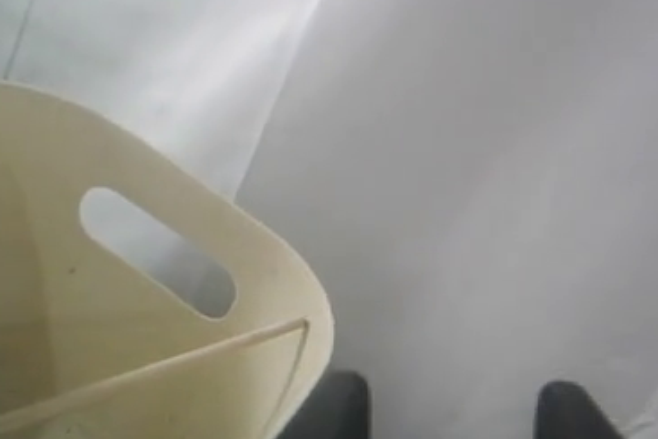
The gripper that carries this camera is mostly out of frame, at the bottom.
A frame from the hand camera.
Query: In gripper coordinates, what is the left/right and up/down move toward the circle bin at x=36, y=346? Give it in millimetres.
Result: Left: 181mm, then down: 123mm
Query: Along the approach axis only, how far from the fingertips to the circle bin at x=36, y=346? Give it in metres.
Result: 0.243m
